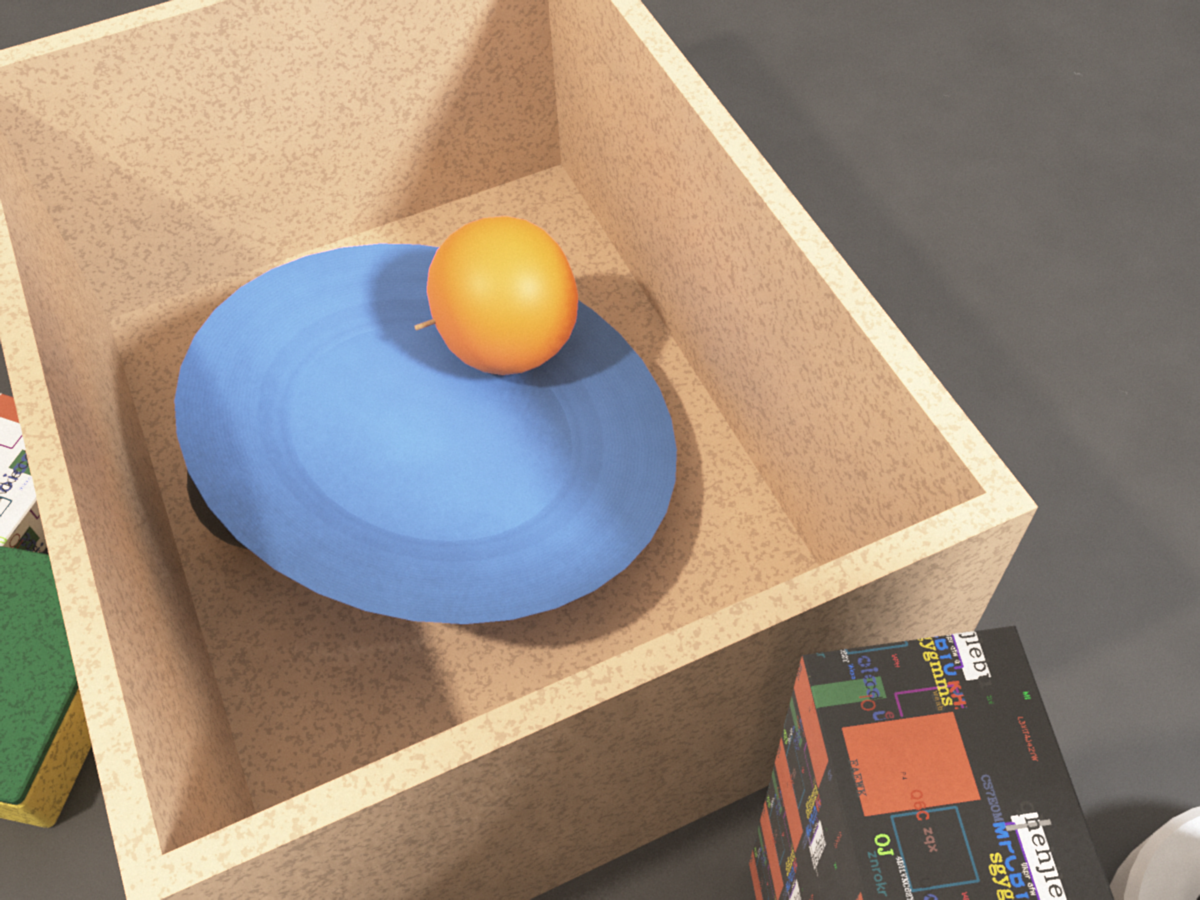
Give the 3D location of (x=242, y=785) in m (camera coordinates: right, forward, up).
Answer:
(-0.151, 0.509, -0.142)

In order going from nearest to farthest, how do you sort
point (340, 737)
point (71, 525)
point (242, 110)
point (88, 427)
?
point (71, 525) < point (88, 427) < point (340, 737) < point (242, 110)

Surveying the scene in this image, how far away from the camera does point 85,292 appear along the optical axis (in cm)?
62.3

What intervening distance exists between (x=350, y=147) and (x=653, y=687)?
1.314ft

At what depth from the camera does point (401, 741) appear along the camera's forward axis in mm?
530

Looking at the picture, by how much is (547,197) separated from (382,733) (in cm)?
33.7

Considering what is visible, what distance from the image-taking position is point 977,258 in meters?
0.681

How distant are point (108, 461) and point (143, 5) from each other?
477 mm

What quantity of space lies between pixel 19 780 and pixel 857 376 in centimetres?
37.3

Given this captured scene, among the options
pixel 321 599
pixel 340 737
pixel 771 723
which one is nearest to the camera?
pixel 771 723

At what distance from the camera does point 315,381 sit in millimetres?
570

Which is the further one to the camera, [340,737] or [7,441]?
[7,441]

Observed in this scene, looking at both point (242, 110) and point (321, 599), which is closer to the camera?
point (321, 599)

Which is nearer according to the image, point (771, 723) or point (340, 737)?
point (771, 723)

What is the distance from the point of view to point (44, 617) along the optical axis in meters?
0.531

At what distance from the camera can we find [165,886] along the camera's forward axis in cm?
33.5

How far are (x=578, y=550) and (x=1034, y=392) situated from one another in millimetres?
265

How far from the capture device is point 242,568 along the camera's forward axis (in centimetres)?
58.1

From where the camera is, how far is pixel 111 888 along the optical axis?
1.646ft

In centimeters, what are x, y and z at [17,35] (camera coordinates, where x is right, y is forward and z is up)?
(-39.9, 82.4, 28.4)

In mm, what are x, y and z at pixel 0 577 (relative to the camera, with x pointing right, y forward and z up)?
(-271, 543, -58)

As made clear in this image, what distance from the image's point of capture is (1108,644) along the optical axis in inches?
21.56

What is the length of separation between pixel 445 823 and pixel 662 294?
338mm
